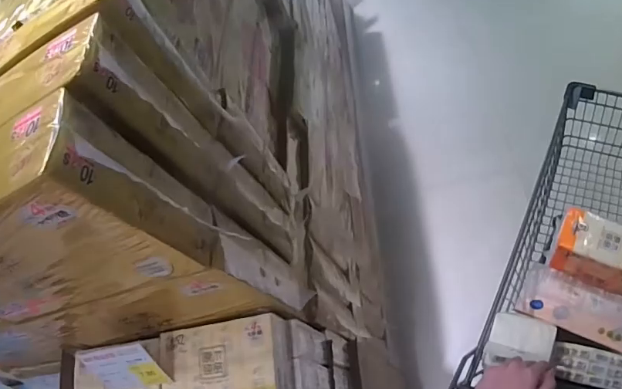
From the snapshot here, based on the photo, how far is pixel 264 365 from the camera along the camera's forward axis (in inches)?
26.45

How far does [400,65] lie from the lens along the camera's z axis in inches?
83.04

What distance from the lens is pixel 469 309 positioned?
155.7cm

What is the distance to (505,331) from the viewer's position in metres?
0.665

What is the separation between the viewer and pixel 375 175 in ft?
6.103

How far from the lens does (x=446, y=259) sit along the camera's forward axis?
5.440 ft

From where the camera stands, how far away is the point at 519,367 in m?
0.560

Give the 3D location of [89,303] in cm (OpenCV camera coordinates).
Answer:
(-32.9, 14.2, 62.6)

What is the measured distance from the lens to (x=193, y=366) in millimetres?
709

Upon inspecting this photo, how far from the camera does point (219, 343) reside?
71.4cm

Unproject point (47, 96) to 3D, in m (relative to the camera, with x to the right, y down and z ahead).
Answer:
(-0.242, -0.097, 0.378)

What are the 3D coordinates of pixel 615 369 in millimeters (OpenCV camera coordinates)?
(526, 295, 660)
